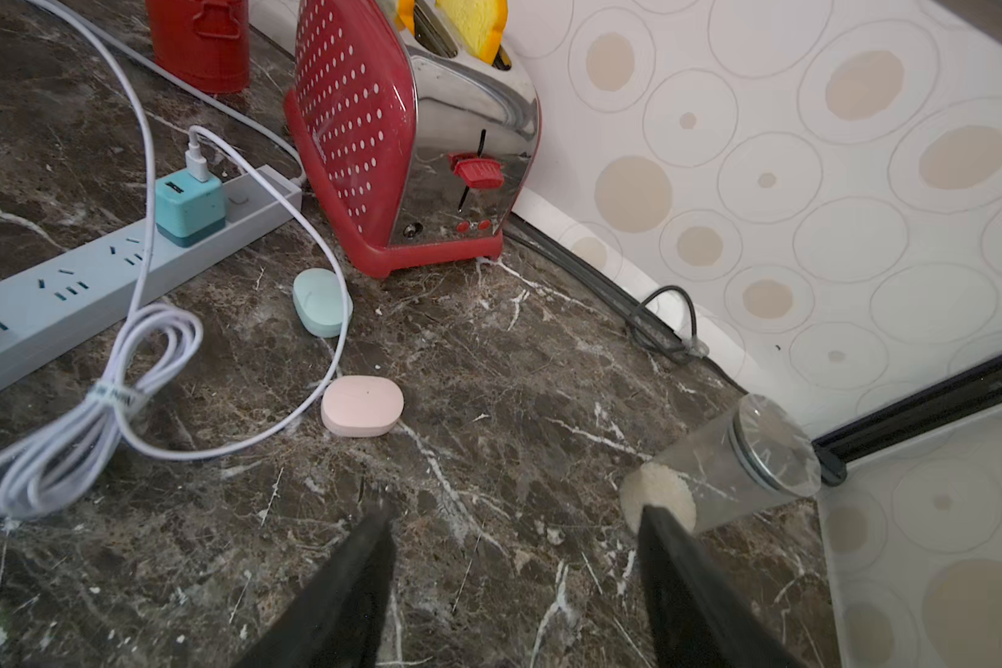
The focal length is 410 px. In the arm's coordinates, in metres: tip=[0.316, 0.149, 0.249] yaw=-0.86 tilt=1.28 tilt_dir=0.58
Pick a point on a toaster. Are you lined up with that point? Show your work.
Toaster: pixel (361, 125)
Spot straight below the gripper: (355, 660)
Gap right in the image ~ -0.103 m
Gap up in the image ~ 0.304 m
Image right, in the arm's axes = (cos(yaw), sin(yaw)) = (cos(-0.86), sin(-0.86)) = (0.652, -0.758)
Image up, in the arm's axes = (-sin(yaw), cos(yaw)) = (0.758, 0.652)
Move = gap right * image right + gap up * image up = -0.103 * (0.652, -0.758) + 0.304 * (0.758, 0.652) = (0.163, 0.276) m
New position = tip + move = (0.316, 0.149) + (0.163, 0.276) = (0.479, 0.425) m
Distance to move = sqrt(0.163**2 + 0.276**2) = 0.321 m
Lined up (within 0.02 m)? 0.321 >= 0.02, so no
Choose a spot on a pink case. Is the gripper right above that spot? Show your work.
Pink case: pixel (364, 404)
Spot straight below the gripper: (355, 660)
Gap right in the image ~ -0.036 m (as if seen from straight overhead; perspective puts the point's pixel right of the landing spot)
Gap up in the image ~ 0.137 m
Image right, in the arm's axes = (cos(yaw), sin(yaw)) = (cos(-0.86), sin(-0.86)) = (0.652, -0.758)
Image up, in the arm's axes = (-sin(yaw), cos(yaw)) = (0.758, 0.652)
Move = gap right * image right + gap up * image up = -0.036 * (0.652, -0.758) + 0.137 * (0.758, 0.652) = (0.080, 0.117) m
New position = tip + move = (0.316, 0.149) + (0.080, 0.117) = (0.396, 0.266) m
Distance to move = sqrt(0.080**2 + 0.117**2) = 0.142 m
Lined up (within 0.02 m)? 0.142 >= 0.02, so no
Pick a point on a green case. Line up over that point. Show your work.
Green case: pixel (322, 303)
Spot straight below the gripper: (355, 660)
Gap right in the image ~ -0.092 m
Gap up in the image ~ 0.210 m
Image right, in the arm's axes = (cos(yaw), sin(yaw)) = (cos(-0.86), sin(-0.86)) = (0.652, -0.758)
Image up, in the arm's axes = (-sin(yaw), cos(yaw)) = (0.758, 0.652)
Move = gap right * image right + gap up * image up = -0.092 * (0.652, -0.758) + 0.210 * (0.758, 0.652) = (0.099, 0.207) m
New position = tip + move = (0.316, 0.149) + (0.099, 0.207) = (0.415, 0.356) m
Distance to move = sqrt(0.099**2 + 0.207**2) = 0.229 m
Lined up to begin with (within 0.02 m)? 0.229 >= 0.02, so no
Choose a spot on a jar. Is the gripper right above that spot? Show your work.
Jar: pixel (730, 468)
Spot straight below the gripper: (355, 660)
Gap right in the image ~ 0.212 m
Gap up in the image ~ 0.098 m
Image right, in the arm's axes = (cos(yaw), sin(yaw)) = (cos(-0.86), sin(-0.86)) = (0.652, -0.758)
Image up, in the arm's axes = (-sin(yaw), cos(yaw)) = (0.758, 0.652)
Move = gap right * image right + gap up * image up = 0.212 * (0.652, -0.758) + 0.098 * (0.758, 0.652) = (0.213, -0.097) m
New position = tip + move = (0.316, 0.149) + (0.213, -0.097) = (0.529, 0.052) m
Distance to move = sqrt(0.213**2 + (-0.097)**2) = 0.234 m
Lined up (within 0.02 m)? 0.234 >= 0.02, so no
